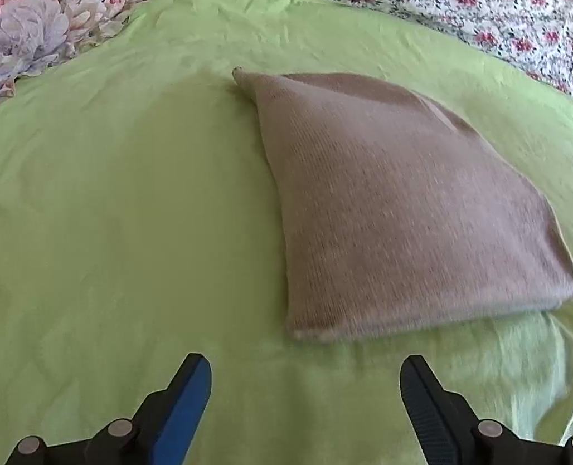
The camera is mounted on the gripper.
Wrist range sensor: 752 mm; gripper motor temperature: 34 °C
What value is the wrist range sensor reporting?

752 mm

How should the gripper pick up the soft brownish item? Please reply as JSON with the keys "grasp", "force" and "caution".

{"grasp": "pinch a corner or a fold along the near edge", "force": "gentle but firm enough to hold fabric", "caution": "avoid pinching the green cloth underneath"}

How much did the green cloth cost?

I can't tell the price of the green cloth from a photo.

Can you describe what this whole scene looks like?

A soft, dusty pinkish-brown cushion or pillow-like item lies on a rumpled light green cloth. Floral-patterned fabric shows at the top corners, and two dark gripper fingers reach in from the bottom edge.

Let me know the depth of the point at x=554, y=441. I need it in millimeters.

143 mm

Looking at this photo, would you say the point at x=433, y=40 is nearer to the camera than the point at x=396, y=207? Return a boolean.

false

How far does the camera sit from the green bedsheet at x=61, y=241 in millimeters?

183 mm

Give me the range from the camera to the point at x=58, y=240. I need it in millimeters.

183 mm

